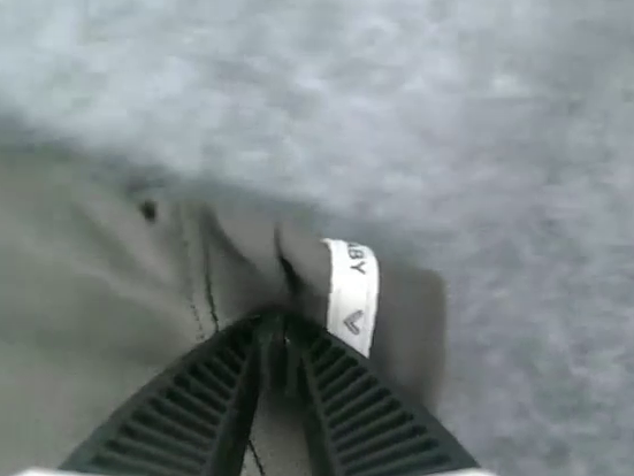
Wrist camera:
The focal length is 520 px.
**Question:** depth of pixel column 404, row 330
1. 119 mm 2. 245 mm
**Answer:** 1. 119 mm

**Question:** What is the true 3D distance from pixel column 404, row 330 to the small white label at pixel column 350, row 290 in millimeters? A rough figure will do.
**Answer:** 16 mm

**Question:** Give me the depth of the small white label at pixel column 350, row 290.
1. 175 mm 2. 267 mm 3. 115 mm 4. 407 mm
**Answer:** 3. 115 mm

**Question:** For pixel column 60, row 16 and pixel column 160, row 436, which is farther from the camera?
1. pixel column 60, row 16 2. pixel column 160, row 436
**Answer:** 1. pixel column 60, row 16

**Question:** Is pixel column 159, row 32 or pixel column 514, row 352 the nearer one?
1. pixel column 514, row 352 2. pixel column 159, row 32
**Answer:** 2. pixel column 159, row 32

